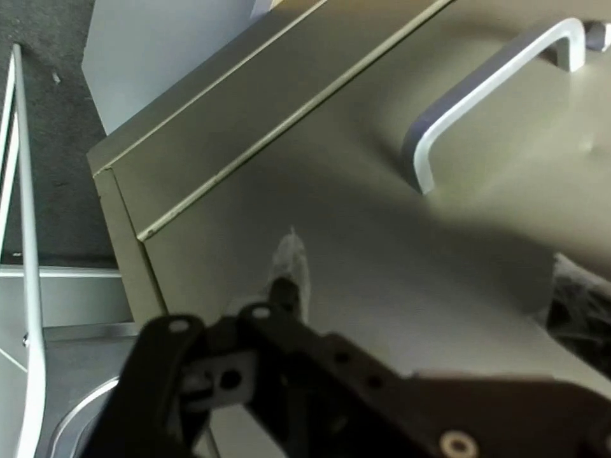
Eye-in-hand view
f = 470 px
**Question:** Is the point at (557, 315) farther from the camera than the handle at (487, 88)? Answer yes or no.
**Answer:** no

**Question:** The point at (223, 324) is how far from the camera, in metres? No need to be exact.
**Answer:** It's roughly 0.12 m from the lens.

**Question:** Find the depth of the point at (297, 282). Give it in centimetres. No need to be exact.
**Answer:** The camera is 14 cm from the point at (297, 282).

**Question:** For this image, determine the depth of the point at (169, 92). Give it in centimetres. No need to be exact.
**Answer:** About 35 cm.

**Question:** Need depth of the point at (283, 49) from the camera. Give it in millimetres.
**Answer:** 318 mm.

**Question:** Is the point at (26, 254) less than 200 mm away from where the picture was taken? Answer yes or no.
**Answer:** no

